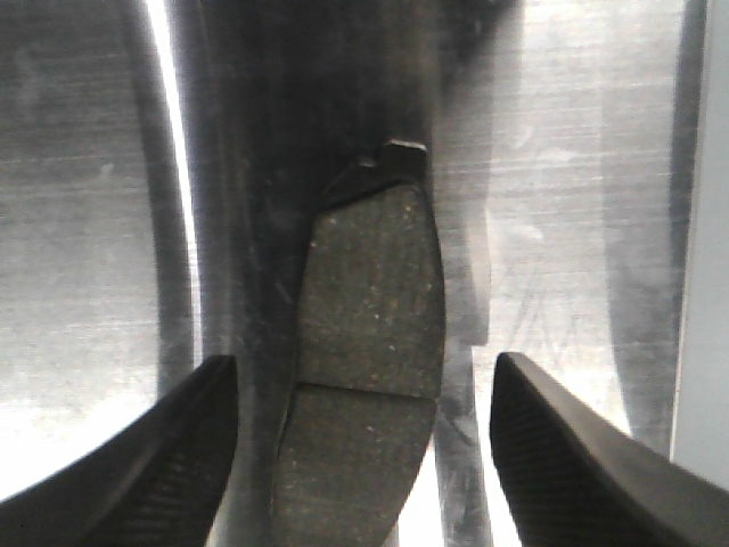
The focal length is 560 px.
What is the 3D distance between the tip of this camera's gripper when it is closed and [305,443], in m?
0.026

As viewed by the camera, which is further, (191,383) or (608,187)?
(608,187)

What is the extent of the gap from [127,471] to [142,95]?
3.56 inches

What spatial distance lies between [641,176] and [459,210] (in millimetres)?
42

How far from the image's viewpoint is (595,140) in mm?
130

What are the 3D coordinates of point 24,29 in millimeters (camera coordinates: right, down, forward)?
(-79, -52, 131)

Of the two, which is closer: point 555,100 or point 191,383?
point 191,383

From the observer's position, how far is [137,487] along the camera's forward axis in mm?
70

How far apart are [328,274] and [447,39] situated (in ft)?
0.191

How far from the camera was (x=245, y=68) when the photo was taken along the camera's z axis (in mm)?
128

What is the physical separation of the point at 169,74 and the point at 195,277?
49 mm

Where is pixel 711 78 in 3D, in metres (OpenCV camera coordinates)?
(0.077, -0.039, 0.125)

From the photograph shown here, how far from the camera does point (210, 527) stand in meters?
0.102

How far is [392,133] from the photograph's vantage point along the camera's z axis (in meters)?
0.130

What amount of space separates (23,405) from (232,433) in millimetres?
78

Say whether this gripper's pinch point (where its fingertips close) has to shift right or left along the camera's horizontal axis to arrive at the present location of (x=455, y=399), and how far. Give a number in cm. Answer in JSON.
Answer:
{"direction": "right", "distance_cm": 2.4}

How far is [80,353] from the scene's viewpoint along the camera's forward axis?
0.497ft

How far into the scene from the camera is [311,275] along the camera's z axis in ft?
0.410

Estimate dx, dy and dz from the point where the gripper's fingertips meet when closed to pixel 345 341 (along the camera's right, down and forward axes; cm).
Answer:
(-0.4, -1.0, 0.8)

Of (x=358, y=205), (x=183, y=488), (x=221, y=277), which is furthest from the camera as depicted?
(x=221, y=277)

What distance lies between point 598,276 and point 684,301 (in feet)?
0.072

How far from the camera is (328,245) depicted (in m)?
0.123

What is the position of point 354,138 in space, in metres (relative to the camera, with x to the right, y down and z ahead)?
(-0.002, -0.027, 0.131)

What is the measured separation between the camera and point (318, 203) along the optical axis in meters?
0.134

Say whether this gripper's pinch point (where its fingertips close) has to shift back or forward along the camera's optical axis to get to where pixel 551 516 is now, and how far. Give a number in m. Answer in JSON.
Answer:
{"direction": "back", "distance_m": 0.031}

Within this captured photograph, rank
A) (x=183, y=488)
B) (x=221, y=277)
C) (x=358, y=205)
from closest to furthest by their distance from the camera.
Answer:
(x=183, y=488), (x=358, y=205), (x=221, y=277)
